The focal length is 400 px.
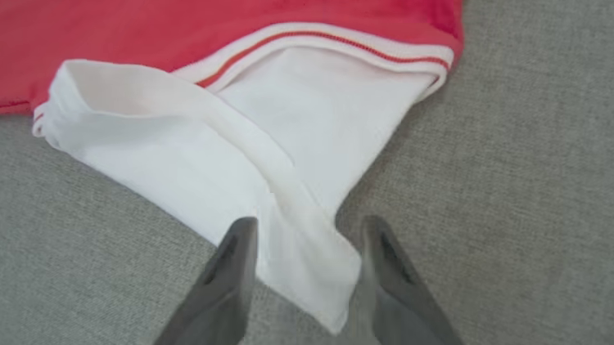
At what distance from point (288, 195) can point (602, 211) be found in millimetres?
94

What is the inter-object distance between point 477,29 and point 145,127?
4.87 inches

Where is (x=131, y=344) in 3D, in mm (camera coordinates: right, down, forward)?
(-63, 62, 143)

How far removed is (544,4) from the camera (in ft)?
0.45

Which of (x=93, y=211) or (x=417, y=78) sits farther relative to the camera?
(x=93, y=211)

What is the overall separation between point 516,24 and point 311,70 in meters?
0.07

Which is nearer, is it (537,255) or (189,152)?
(537,255)

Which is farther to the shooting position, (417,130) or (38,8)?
(38,8)

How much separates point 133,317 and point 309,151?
0.289ft

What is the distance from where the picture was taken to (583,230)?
0.11 metres

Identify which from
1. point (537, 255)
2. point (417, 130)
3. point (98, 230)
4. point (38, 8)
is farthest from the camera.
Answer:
point (38, 8)

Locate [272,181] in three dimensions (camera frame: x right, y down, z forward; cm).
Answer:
(-1.2, 0.3, 13.4)

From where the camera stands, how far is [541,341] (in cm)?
10.8

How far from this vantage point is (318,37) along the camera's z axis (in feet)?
0.48

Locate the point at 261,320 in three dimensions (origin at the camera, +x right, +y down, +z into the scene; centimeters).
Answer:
(-1.5, 4.9, 13.1)

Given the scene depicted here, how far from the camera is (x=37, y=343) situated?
0.16 m

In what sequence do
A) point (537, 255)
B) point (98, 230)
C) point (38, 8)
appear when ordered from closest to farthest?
point (537, 255) < point (98, 230) < point (38, 8)

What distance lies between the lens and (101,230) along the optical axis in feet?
0.52

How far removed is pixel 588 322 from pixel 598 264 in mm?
17

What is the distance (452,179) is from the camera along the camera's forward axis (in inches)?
4.98

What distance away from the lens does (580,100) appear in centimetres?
12.4

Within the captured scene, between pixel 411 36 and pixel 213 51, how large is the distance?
75mm

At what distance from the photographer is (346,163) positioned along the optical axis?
0.437 ft
